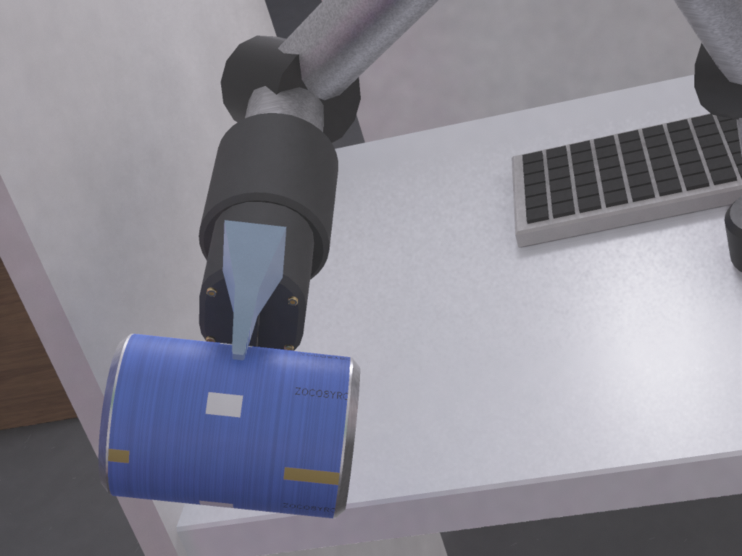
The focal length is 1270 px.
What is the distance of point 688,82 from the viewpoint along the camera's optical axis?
1081 mm

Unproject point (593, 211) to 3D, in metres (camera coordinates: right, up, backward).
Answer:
(0.159, 0.048, -0.907)

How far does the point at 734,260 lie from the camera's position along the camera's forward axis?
0.810 m

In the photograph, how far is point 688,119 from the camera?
3.248ft

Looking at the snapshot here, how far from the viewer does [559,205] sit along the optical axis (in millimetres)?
921

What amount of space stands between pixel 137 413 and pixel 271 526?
21.4cm

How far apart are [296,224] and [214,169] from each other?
77 mm

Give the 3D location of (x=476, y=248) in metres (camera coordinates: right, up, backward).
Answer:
(0.078, 0.022, -0.936)

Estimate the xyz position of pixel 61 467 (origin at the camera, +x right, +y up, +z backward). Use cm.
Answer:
(-51.0, -31.2, -209.1)

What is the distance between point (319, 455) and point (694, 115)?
0.593m

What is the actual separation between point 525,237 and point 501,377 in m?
0.157

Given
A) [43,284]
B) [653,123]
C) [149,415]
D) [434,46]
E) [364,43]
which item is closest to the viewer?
[149,415]

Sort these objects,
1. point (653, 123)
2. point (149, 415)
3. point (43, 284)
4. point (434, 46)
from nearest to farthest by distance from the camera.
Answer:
point (149, 415) < point (43, 284) < point (653, 123) < point (434, 46)

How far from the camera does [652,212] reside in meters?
0.894

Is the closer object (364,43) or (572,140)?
(364,43)

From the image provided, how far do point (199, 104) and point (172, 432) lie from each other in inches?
16.30

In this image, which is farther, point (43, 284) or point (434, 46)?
point (434, 46)

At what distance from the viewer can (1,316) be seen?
2.112m

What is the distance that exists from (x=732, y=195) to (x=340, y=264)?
0.961ft

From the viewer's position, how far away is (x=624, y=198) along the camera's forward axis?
90.3 centimetres

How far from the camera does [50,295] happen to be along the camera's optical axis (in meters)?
0.657

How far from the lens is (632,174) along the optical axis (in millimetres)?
932

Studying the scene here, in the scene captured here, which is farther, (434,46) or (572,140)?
(434,46)
